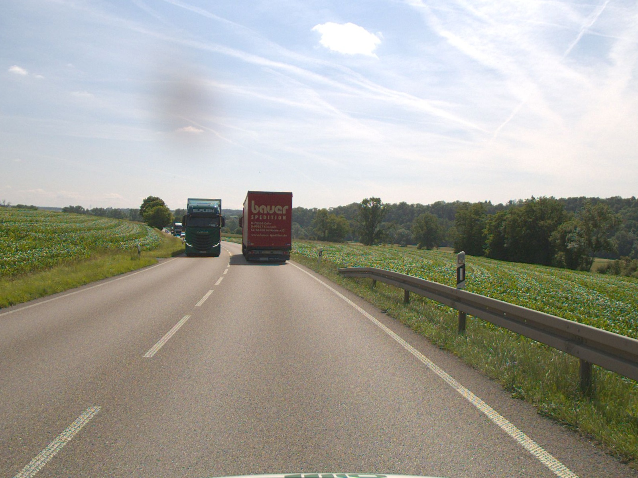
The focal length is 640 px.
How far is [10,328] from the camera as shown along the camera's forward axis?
1054 centimetres

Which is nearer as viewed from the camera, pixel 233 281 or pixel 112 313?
pixel 112 313

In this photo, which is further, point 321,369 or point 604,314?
point 604,314

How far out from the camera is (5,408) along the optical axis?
5.64 m

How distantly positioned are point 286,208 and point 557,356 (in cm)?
2925

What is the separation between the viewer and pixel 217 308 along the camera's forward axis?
13.6 meters

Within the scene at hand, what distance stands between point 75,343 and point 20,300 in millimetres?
6097

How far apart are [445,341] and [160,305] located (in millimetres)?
7141

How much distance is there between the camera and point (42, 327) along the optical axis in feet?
34.8

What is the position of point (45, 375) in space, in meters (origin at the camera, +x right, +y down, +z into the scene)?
(-3.01, 1.43, 7.02)

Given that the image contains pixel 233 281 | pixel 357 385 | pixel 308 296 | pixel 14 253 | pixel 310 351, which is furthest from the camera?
pixel 14 253

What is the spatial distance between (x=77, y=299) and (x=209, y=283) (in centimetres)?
607

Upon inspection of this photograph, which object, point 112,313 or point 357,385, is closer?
point 357,385

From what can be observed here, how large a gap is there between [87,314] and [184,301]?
278 centimetres

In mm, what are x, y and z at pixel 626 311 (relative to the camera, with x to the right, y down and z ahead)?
(12769, 2865, 27165)

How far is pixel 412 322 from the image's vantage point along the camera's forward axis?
11243mm

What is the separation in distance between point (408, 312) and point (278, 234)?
2418 centimetres

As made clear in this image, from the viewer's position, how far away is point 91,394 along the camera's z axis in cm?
607

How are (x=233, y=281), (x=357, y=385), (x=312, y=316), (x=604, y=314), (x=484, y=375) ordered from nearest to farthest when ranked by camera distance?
(x=357, y=385) → (x=484, y=375) → (x=312, y=316) → (x=233, y=281) → (x=604, y=314)

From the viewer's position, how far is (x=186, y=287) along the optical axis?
61.8 ft

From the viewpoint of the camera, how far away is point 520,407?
5.95 m

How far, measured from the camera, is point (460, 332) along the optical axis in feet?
30.8

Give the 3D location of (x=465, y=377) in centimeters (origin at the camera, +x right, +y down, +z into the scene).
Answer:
(161, 145, 711)
